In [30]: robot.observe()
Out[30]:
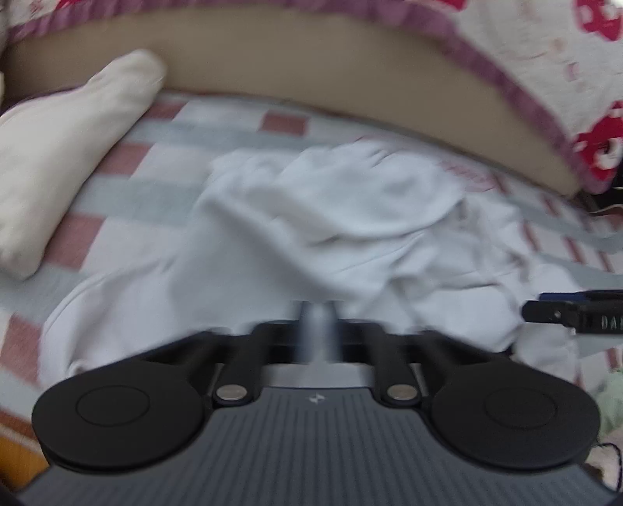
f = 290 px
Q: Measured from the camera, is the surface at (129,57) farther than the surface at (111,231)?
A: yep
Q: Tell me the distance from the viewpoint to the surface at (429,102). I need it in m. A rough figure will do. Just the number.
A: 0.44
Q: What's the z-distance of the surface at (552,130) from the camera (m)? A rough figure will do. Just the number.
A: 0.43
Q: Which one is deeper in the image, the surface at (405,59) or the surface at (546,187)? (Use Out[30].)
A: surface at (546,187)
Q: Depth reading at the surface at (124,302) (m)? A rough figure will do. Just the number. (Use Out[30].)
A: 0.18
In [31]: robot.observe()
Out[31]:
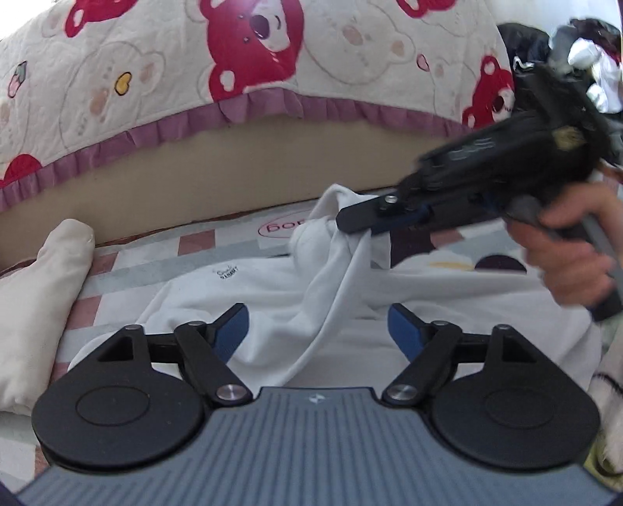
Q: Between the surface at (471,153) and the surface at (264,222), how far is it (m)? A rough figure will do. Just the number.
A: 0.45
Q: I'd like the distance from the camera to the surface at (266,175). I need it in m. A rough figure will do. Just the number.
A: 0.56
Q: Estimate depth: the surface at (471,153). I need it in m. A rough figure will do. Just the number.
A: 0.12
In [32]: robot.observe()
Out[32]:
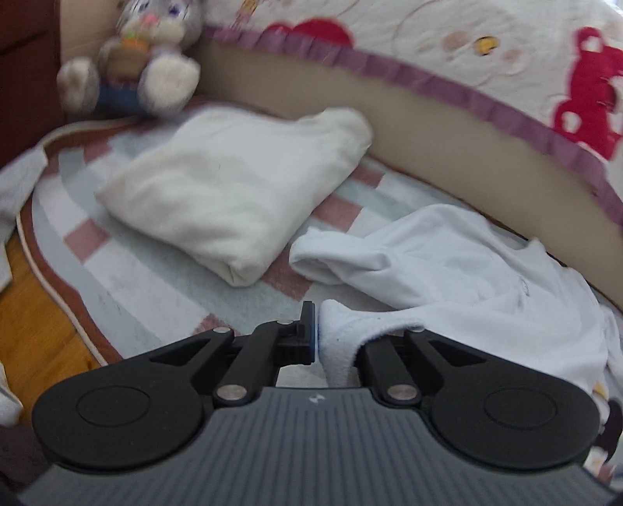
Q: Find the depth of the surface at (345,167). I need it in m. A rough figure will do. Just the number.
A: 0.45
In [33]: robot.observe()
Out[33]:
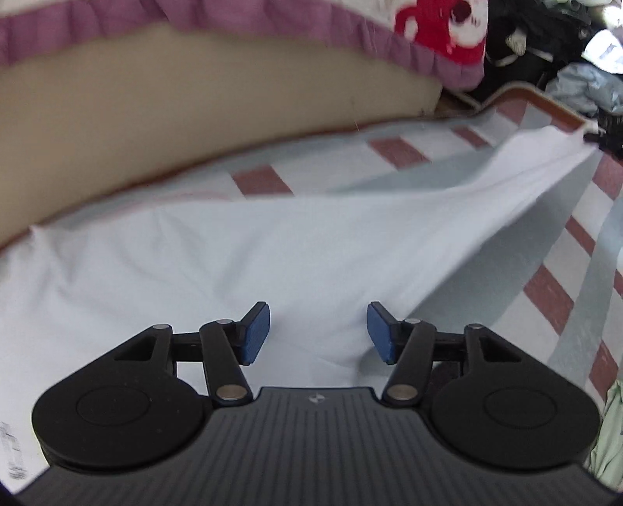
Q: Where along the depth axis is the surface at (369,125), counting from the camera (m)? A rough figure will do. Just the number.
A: 0.37
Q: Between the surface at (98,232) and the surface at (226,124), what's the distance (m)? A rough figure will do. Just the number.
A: 0.16
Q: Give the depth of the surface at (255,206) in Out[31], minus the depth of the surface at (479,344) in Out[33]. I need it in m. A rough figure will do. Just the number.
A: 0.51
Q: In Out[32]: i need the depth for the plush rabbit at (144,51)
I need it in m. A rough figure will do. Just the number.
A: 0.40
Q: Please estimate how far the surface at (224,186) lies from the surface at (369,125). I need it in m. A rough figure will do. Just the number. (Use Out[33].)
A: 0.22
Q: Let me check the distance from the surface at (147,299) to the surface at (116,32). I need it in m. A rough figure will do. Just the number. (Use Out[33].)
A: 0.21
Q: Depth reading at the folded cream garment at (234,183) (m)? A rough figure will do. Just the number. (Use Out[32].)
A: 0.30
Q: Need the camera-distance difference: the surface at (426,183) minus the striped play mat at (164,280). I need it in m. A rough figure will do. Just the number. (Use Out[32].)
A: 0.26
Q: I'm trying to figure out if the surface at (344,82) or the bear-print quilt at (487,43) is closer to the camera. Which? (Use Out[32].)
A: bear-print quilt at (487,43)
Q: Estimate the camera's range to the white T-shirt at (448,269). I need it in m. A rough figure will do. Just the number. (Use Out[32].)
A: 0.37
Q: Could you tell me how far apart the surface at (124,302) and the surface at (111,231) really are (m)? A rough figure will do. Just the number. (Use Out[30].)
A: 0.09
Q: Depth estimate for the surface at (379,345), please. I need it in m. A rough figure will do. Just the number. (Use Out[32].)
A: 0.09
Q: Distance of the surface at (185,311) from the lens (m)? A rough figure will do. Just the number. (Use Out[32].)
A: 0.26
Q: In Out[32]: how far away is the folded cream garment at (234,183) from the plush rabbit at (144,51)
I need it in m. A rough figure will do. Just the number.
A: 0.41
